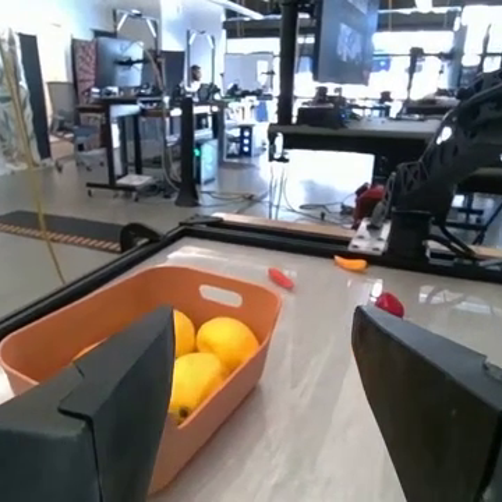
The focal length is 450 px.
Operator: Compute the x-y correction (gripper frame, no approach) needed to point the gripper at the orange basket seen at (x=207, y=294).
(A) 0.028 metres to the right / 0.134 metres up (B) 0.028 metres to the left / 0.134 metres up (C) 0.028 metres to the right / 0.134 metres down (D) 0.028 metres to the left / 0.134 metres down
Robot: (D) 0.028 metres to the left / 0.134 metres down
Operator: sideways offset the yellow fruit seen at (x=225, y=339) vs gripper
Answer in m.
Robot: 0.010 metres to the left.
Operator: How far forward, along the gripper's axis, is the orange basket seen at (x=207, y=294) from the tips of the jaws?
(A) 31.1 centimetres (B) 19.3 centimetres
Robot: (A) 31.1 centimetres
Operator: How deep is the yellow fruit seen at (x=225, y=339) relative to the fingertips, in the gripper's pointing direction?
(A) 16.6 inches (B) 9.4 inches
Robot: (B) 9.4 inches
